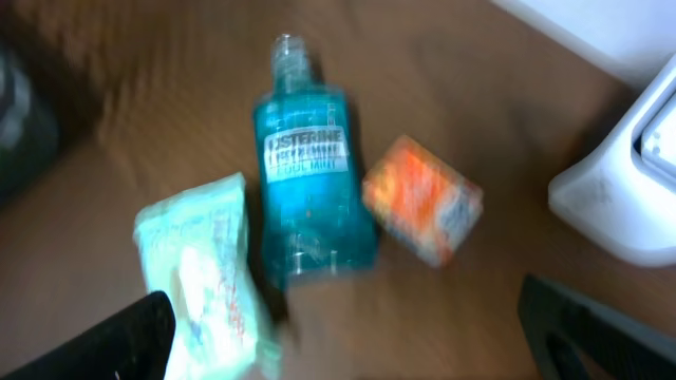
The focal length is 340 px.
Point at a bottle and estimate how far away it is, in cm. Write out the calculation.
Location: (320, 242)
Edge pixels: (260, 166), (351, 146)
Size in the image = √((351 - 260)² + (166 - 146)²) = 93 px
Real size ≈ 6.7 cm
Distance = focal length × real size / size in the image = 340 × 6.7 / 93 = 24.5 cm
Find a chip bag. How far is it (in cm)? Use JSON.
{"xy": [191, 232], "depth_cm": 23.0}
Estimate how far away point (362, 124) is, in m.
0.291
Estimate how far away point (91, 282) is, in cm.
24.0
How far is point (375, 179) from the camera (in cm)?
25.5
